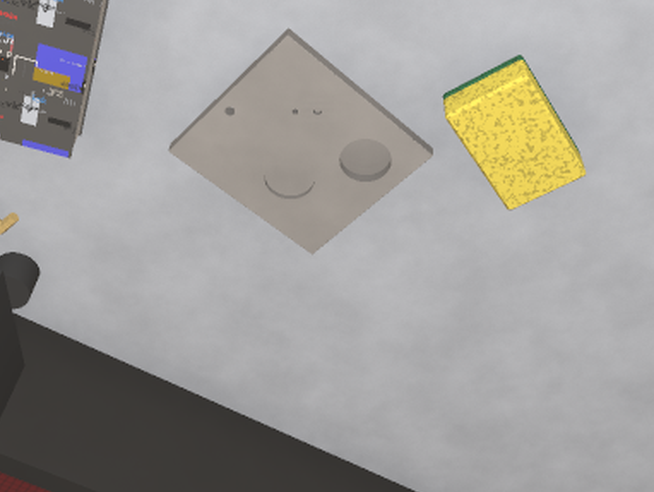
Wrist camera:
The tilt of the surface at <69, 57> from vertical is 90 degrees.
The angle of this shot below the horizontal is 50 degrees.
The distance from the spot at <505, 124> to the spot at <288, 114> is 15 centimetres.
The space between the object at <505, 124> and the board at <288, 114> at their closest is 3 centimetres.
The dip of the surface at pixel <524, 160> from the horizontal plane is 0 degrees.
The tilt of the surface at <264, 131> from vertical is 90 degrees.
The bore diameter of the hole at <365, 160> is 4 centimetres.
